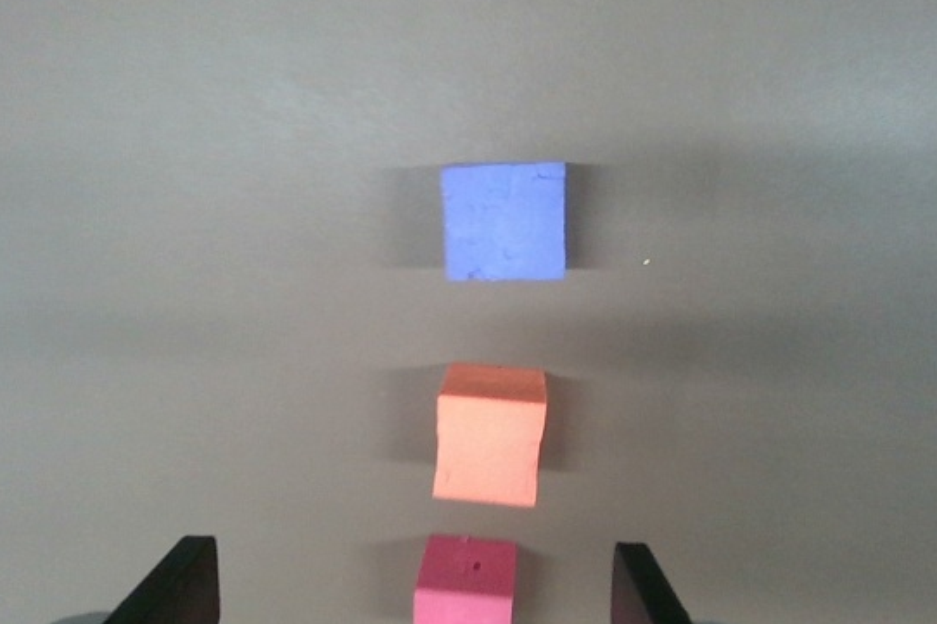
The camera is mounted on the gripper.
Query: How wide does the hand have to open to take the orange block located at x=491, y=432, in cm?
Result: 5.9 cm.
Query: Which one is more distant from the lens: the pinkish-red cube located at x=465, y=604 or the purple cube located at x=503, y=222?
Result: The pinkish-red cube.
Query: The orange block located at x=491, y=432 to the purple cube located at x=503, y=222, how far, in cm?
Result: 11.6 cm.
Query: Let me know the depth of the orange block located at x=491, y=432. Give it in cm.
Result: 37.1 cm.
